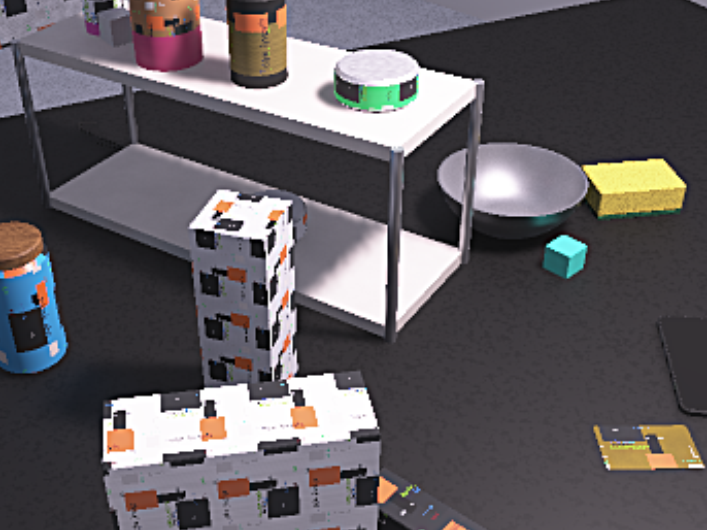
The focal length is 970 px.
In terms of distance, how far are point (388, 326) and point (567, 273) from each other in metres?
0.237

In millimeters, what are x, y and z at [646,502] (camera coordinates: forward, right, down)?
(860, 250, 204)

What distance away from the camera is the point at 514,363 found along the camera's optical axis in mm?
1006

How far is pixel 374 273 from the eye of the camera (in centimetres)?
110.7

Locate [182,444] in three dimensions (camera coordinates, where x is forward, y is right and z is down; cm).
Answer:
(57.8, -10.2, 10.7)

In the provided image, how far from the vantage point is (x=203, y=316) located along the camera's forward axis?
87.7 centimetres

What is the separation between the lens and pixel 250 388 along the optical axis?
61.9 centimetres

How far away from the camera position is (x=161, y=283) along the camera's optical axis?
1.114 m

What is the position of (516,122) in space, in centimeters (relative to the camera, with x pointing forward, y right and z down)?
(144.9, 23.7, -20.8)

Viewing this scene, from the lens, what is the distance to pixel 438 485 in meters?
0.870

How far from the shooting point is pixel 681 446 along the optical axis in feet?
2.998

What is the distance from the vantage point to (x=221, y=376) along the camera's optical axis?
91.3 cm

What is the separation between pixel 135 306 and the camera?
1.078 metres
